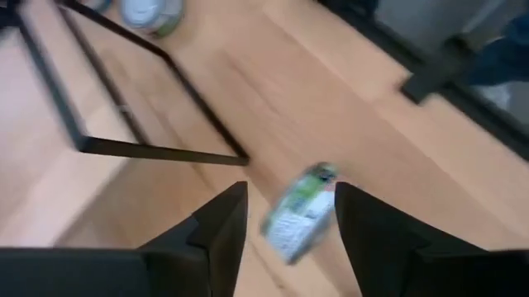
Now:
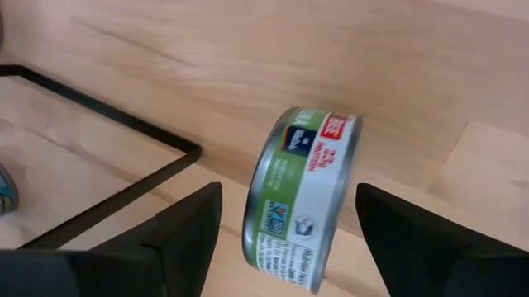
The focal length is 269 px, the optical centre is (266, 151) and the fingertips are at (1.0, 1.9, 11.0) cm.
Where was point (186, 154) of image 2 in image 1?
[237, 157]
